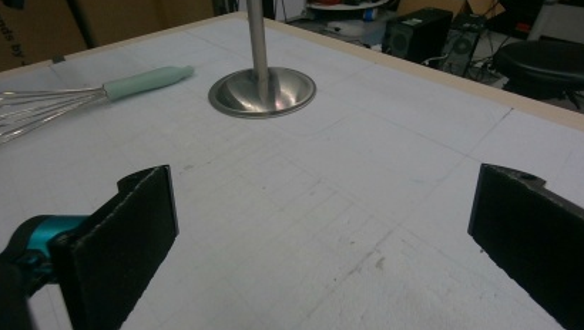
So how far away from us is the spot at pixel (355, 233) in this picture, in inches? 9.6 in.
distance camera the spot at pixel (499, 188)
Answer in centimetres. 8.1 cm.
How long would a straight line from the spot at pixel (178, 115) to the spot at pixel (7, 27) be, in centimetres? 130.3 cm.
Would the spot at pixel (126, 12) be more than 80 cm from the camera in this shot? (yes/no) Yes.
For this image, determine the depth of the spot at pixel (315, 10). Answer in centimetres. 240.7 cm.
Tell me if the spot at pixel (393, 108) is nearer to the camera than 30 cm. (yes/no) No.
